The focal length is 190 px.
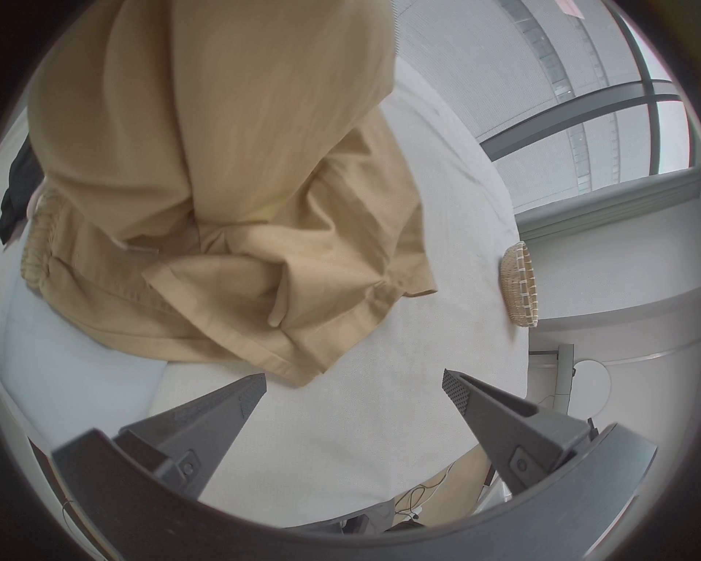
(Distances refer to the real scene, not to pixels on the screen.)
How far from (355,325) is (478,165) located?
2.946 feet

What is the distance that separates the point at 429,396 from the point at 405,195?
24.9 centimetres

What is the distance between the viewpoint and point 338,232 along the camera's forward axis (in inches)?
4.98

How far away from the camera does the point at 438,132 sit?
40.8cm

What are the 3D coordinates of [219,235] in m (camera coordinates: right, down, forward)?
(-0.073, -0.026, 0.093)

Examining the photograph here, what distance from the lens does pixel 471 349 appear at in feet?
0.998

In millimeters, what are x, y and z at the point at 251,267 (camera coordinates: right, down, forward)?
(-55, -7, 100)

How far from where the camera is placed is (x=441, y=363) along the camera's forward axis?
0.245 metres

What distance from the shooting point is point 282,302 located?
97 mm

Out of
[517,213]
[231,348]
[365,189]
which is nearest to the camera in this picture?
[231,348]

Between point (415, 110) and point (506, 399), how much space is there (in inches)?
22.35

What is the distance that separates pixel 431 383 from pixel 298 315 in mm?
221

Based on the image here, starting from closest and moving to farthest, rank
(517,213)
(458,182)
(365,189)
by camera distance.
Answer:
(365,189)
(458,182)
(517,213)

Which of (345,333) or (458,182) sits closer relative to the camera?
(345,333)

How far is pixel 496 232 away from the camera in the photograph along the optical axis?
532mm

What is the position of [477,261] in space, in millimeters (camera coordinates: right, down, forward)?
(285, -43, 369)

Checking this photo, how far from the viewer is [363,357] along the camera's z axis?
0.173 m

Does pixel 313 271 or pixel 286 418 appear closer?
pixel 313 271

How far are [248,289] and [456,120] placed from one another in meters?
1.118

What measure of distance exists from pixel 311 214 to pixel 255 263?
0.049 meters

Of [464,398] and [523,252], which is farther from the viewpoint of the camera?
[523,252]

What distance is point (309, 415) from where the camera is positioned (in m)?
0.134

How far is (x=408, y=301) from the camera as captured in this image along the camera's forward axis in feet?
0.726
